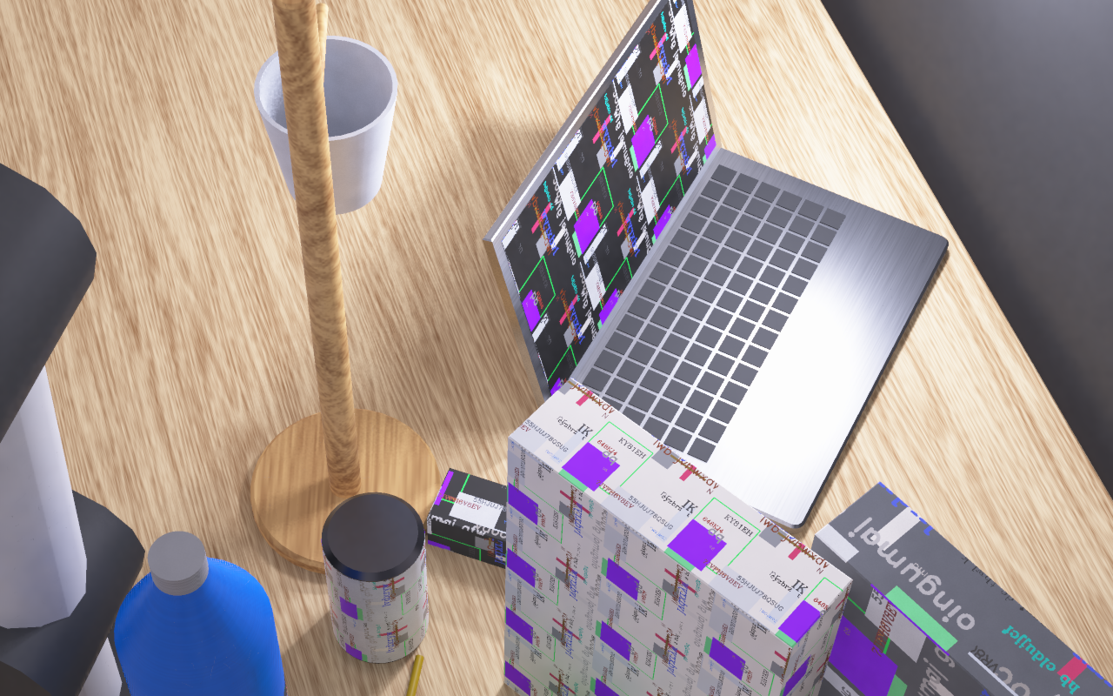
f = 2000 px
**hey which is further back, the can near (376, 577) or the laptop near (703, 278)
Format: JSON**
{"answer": "laptop"}

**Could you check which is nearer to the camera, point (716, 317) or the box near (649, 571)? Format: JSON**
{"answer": "box near (649, 571)"}

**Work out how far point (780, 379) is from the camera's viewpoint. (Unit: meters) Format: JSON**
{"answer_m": 1.5}

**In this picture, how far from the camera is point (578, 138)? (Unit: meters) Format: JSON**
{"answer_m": 1.4}

